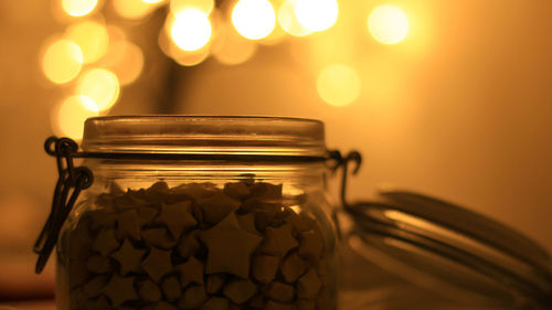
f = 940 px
(1) Compute the depth of the wire bail clasp at pixel <61, 194> in camera coordinates.
Solution: About 37 cm from the camera.
(2) What depth would a depth sensor at the camera report for the spot at <87, 224>?
Solution: That's 35 cm.
(3) Camera distance of the spot at <236, 203>?
Solution: It's roughly 34 cm from the lens.
(4) Work out how far the spot at <279, 128> is from the spot at <87, 224>.
Solution: Roughly 8 cm.
(5) What distance separates the spot at <173, 242> from the camera?
Solution: Close to 33 cm.
(6) What is the distance between the camera and the spot at <279, 128>?
Solution: 36 cm or so.
